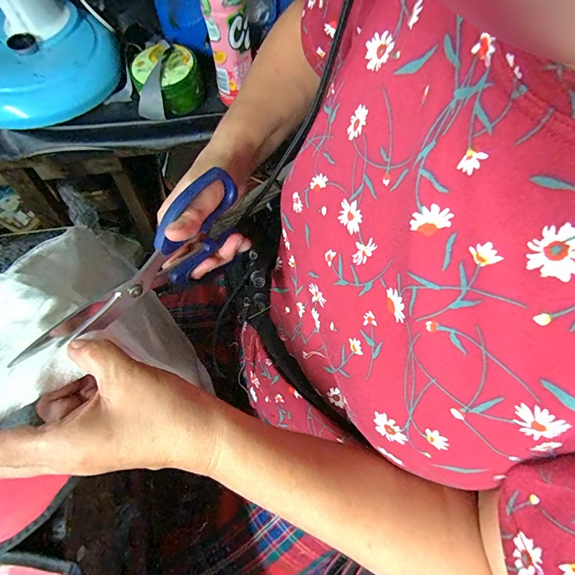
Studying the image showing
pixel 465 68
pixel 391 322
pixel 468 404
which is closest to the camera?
pixel 465 68

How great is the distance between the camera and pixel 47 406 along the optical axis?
0.22 meters

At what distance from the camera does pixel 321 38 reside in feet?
0.98

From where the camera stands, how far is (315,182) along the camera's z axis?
0.24 meters

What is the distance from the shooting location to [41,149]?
567mm

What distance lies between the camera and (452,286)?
157mm

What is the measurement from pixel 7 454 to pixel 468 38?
284 millimetres

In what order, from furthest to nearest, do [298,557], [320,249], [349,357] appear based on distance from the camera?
1. [298,557]
2. [320,249]
3. [349,357]

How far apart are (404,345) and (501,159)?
96mm

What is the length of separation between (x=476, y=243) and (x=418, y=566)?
0.620 ft

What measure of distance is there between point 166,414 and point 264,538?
11.39 inches

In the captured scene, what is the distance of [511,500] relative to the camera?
0.576 ft

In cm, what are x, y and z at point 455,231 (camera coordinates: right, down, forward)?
(7.4, -2.5, 15.0)

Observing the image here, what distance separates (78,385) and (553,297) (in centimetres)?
26.8

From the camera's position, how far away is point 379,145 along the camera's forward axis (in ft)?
0.62

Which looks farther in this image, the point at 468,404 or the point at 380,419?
the point at 380,419

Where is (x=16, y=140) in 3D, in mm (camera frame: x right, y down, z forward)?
(-439, -238, 557)

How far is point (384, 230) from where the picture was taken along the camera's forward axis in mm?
187

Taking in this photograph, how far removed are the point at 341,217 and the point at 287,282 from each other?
10.8 centimetres

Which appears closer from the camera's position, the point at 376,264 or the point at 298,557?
the point at 376,264

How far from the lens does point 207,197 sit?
255mm

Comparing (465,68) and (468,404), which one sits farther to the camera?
(468,404)

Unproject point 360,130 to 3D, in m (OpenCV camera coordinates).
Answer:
(0.043, -0.092, 0.203)
